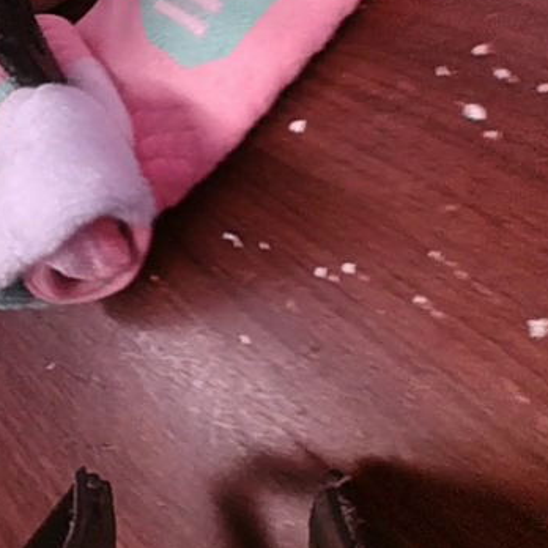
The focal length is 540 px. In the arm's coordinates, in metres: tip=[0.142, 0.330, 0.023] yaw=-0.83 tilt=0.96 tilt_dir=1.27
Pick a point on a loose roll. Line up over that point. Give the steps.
Loose roll: pixel (55, 197)
Spot straight below the gripper: (250, 488)
Error right in the image ≈ -0.010 m
Error up in the image ≈ 0.055 m
Image right, in the arm's axes = (cos(yaw), sin(yaw)) = (cos(-0.83), sin(-0.83)) = (0.675, -0.738)
Image up, in the arm's axes = (-sin(yaw), cos(yaw)) = (0.738, 0.675)
Move = error right × image right + error up × image up = -0.010 × (0.675, -0.738) + 0.055 × (0.738, 0.675) = (0.034, 0.045) m
Target = tip + move = (0.142, 0.330) + (0.034, 0.045) = (0.176, 0.375) m
Distance to move = √(0.034² + 0.045²) = 0.056 m
Lined up to begin with (within 0.02 m)? 0.056 ≥ 0.02, so no
